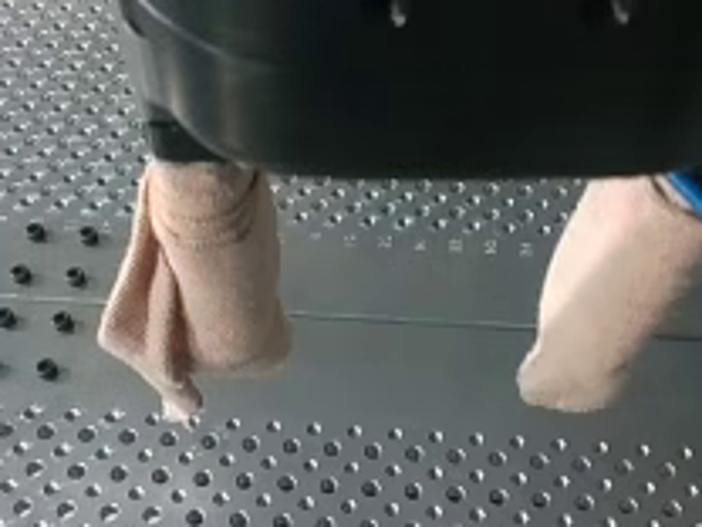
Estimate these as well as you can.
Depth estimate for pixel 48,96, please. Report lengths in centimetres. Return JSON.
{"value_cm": 65.7}
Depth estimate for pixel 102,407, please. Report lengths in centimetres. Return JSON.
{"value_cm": 51.0}
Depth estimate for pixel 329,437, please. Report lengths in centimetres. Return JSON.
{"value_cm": 49.9}
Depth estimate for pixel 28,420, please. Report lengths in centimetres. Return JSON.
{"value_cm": 50.5}
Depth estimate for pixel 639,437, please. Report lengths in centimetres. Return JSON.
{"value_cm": 50.0}
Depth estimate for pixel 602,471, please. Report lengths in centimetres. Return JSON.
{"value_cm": 48.8}
